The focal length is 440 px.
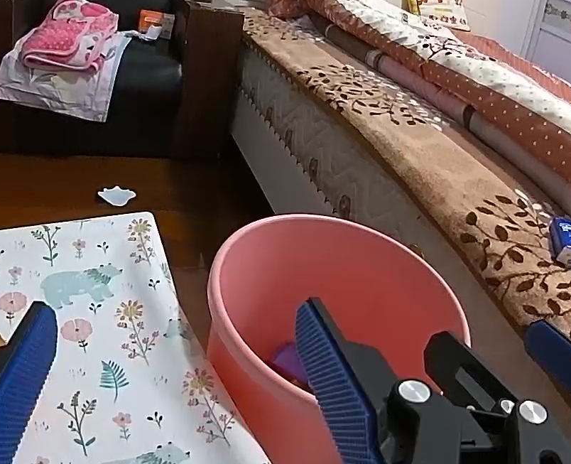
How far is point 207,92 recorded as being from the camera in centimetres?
136.5

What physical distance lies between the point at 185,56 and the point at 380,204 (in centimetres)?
85.4

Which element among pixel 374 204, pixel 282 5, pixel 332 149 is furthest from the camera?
pixel 282 5

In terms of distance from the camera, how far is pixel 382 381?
9.3 cm

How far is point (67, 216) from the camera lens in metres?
1.108

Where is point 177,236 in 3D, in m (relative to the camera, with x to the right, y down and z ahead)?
(-0.293, 0.015, 1.166)

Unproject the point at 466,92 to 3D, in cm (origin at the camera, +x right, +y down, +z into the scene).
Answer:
(40.2, -28.1, 85.0)

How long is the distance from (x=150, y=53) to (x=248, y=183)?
54.2 centimetres

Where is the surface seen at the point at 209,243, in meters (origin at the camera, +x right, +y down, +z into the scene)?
(-0.206, 0.031, 1.176)

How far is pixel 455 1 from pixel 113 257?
2279 millimetres

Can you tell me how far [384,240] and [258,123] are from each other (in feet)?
3.045

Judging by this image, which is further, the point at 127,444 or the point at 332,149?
the point at 332,149

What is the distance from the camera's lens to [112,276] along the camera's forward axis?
13.35 inches

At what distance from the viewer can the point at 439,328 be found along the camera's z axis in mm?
379

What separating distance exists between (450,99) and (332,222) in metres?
0.651

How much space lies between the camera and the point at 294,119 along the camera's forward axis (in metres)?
1.071

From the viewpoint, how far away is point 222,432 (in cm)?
25.3

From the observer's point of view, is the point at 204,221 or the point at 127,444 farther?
the point at 204,221

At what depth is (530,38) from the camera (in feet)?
8.461

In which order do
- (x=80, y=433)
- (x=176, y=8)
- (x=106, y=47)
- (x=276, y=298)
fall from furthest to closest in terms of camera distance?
(x=176, y=8) > (x=106, y=47) > (x=276, y=298) > (x=80, y=433)

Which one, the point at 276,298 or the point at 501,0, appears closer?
the point at 276,298

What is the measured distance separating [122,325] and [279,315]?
200 millimetres

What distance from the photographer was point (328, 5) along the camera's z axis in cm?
134.9
